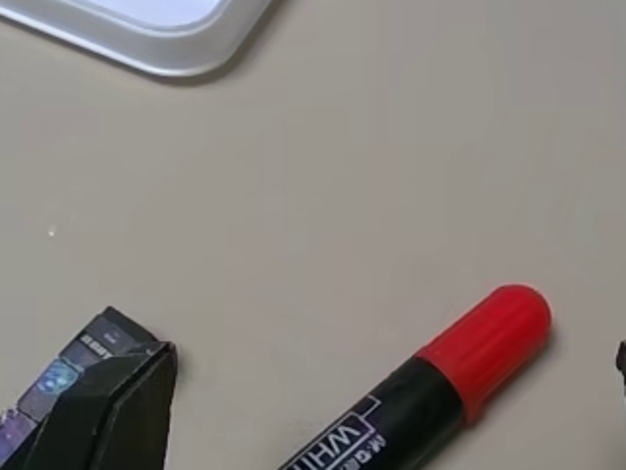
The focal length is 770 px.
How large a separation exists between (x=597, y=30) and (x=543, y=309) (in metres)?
0.091

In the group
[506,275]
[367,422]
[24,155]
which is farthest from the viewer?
[24,155]

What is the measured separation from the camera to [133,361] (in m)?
0.111

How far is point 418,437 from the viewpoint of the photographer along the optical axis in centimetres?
15.6

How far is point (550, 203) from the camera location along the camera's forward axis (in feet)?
0.628

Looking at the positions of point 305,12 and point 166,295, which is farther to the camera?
point 305,12

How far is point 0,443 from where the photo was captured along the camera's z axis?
15.7cm

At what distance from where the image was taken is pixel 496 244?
18.7cm

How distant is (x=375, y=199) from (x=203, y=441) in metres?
0.073

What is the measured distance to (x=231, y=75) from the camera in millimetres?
222

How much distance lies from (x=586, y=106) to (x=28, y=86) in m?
0.152

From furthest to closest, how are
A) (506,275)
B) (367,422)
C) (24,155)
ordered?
(24,155)
(506,275)
(367,422)

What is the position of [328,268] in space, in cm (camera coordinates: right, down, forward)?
(0.4, 0.8, 18.7)

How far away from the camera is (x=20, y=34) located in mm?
232

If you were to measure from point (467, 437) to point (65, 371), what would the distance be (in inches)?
3.49

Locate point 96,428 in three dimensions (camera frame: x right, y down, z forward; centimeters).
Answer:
(-2.6, 2.3, 9.2)

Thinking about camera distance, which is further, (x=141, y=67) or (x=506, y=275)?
(x=141, y=67)

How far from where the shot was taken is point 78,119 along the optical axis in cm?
21.6

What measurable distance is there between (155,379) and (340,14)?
0.484 ft

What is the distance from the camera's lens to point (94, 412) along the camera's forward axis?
9.4cm

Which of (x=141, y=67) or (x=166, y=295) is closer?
(x=166, y=295)

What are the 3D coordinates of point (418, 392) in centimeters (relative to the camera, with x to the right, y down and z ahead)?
(2.2, 3.3, 15.9)

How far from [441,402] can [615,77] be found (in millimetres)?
107
